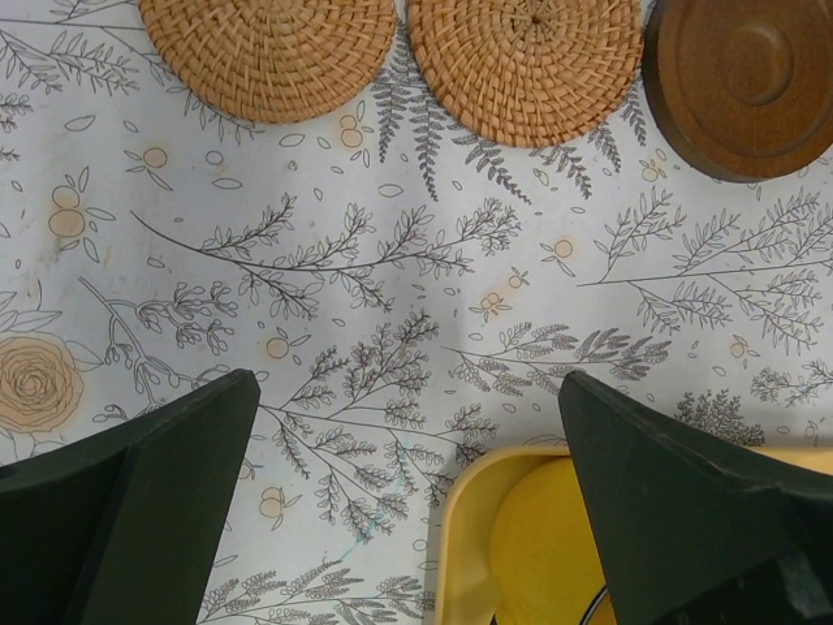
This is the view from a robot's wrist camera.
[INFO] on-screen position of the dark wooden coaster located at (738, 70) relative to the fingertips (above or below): above
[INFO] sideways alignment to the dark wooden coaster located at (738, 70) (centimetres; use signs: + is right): 15.4
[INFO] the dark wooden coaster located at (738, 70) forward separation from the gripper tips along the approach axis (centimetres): 15.8
